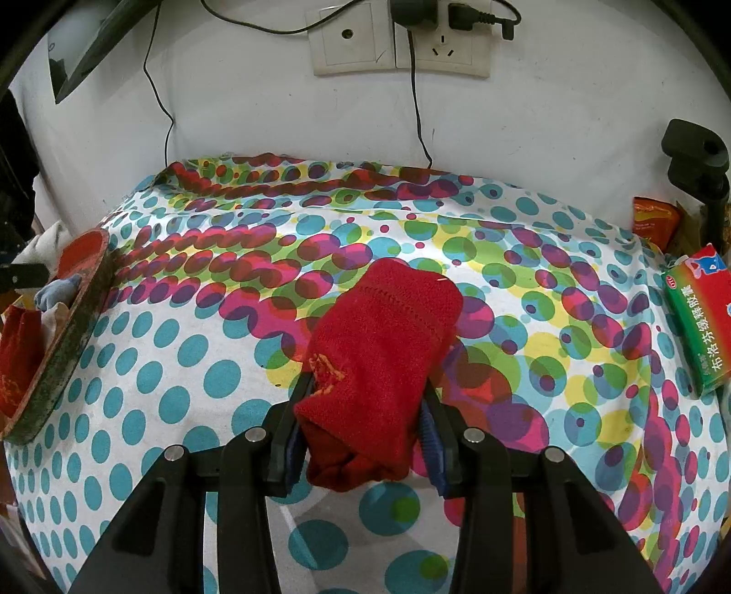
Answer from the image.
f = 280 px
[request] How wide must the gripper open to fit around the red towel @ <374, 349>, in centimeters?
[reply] 4.4 centimetres.
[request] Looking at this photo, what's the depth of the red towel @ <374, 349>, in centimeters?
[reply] 9.6 centimetres.
